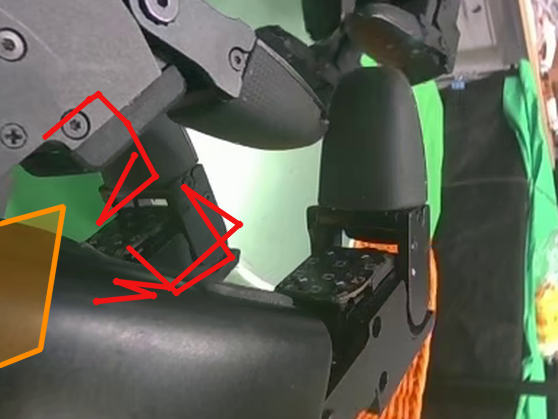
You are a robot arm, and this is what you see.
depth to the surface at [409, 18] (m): 0.252
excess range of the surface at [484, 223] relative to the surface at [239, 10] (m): 0.783
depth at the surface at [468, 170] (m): 1.170
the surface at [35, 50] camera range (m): 0.093
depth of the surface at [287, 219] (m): 0.328
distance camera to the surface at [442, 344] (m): 0.966
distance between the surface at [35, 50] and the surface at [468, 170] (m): 1.167
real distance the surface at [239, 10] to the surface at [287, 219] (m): 0.117
